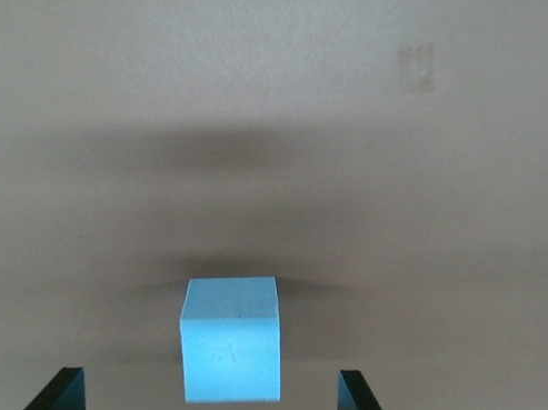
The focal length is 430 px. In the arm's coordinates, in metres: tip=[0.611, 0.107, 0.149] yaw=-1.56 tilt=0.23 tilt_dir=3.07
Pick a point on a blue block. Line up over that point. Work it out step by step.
Blue block: at (230, 313)
Where the gripper would land: (228, 241)
Offset right in the picture ≈ 0.003 m
Offset up in the picture ≈ -0.020 m
Picture right, in the arm's axes = (cos(yaw), sin(yaw)) = (cos(-1.56), sin(-1.56)) = (0.011, -1.000)
Picture up, in the arm's axes = (-sin(yaw), cos(yaw)) = (1.000, 0.011)
Move = offset right × picture right + offset up × picture up = 0.003 × (0.011, -1.000) + (-0.020) × (1.000, 0.011) = (-0.020, -0.003) m
Goal = tip + move = (0.611, 0.107) + (-0.020, -0.003) = (0.591, 0.104) m
Length of the move = √((-0.020)² + (-0.003)²) = 0.02022 m
Lined up to begin with (within 0.02 m)? 0.02022 ≥ 0.02, so no
